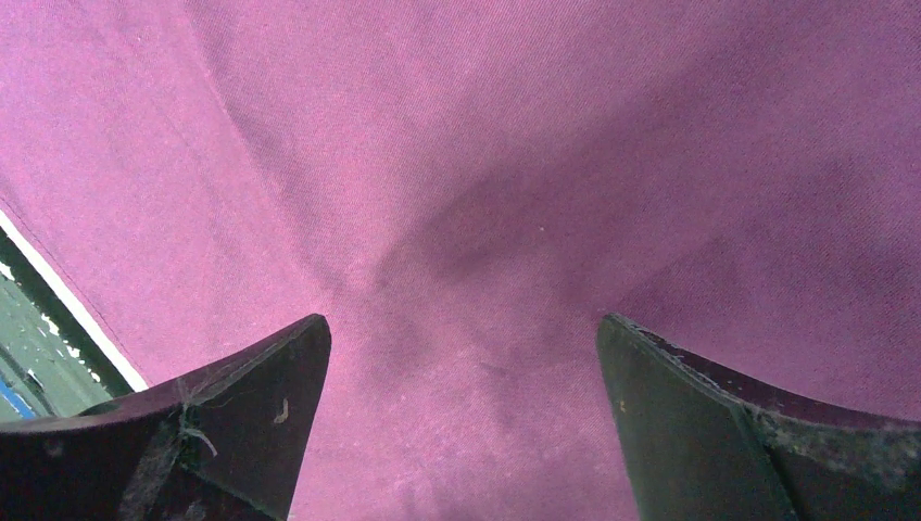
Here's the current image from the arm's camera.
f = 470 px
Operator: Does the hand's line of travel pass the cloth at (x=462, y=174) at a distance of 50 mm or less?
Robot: Yes.
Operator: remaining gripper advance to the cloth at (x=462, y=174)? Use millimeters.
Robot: 40
